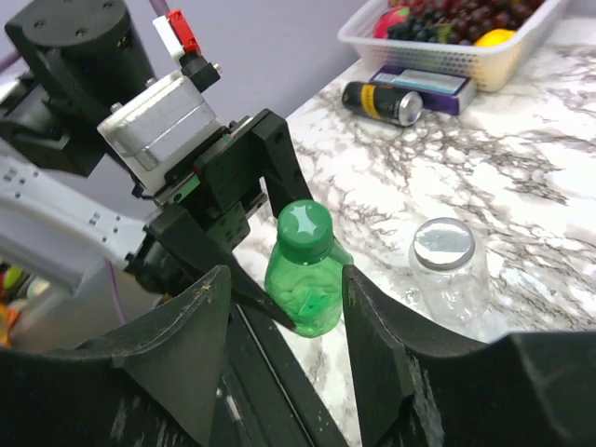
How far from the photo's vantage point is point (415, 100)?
1.961 ft

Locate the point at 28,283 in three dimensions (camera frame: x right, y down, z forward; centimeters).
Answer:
(-135.2, 28.9, 179.5)

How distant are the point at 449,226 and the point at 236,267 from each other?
21.2cm

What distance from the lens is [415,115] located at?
613 millimetres

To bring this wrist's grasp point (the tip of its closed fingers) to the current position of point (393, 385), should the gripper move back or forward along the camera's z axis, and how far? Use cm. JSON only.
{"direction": "back", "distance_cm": 8.2}

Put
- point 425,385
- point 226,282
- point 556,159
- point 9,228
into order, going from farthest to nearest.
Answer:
point 9,228 > point 556,159 > point 226,282 > point 425,385

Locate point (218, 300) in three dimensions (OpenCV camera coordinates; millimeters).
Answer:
(-29, 26, 127)

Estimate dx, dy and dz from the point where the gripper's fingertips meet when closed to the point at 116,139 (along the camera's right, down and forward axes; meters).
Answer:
(-0.071, -0.056, 0.003)

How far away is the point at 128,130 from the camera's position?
14.9 centimetres

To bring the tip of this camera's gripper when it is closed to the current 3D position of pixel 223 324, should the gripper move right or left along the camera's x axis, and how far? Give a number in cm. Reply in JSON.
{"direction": "left", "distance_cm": 2.2}

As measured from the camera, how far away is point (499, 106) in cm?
56.7

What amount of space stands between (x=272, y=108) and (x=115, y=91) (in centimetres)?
63.6

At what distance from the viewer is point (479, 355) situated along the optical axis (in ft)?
0.13

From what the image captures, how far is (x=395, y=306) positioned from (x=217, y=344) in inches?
2.50

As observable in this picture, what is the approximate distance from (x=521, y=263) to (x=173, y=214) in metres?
0.40

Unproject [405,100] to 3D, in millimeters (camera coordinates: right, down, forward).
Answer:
(170, -203, 589)

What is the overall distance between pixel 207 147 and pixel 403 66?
55.8cm

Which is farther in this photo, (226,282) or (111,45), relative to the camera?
(111,45)

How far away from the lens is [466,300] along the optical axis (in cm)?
36.7

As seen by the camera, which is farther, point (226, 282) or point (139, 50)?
point (139, 50)

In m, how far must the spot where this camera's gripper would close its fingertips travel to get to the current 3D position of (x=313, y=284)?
0.07

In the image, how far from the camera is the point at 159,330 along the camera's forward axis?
8.4 cm

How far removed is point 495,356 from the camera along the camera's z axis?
0.04 metres

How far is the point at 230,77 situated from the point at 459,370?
0.79 meters

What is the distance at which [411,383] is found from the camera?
0.185ft

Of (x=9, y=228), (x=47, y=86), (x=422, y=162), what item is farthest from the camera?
(x=9, y=228)
